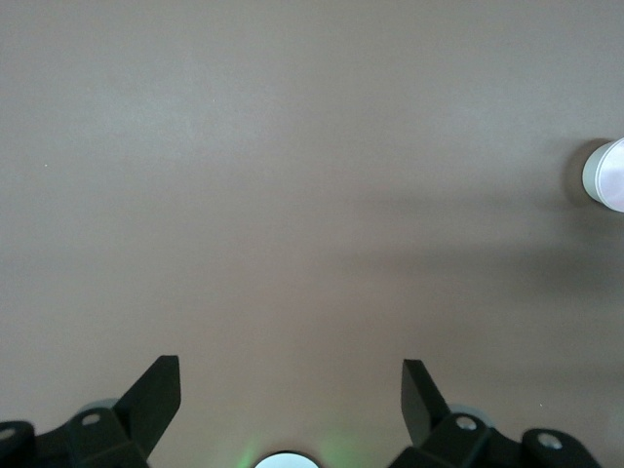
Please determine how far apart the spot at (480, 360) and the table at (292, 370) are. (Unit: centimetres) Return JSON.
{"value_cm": 33.4}
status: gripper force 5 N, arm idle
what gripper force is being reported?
5 N
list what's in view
black gripper fingers, two white rounded objects, greyish surface
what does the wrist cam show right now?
A mostly bare greyish surface with a white round object cut off at the right edge, another white rounded shape at the bottom, and the black gripper fingers in the lower corners.
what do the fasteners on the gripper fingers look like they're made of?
They look like metal.
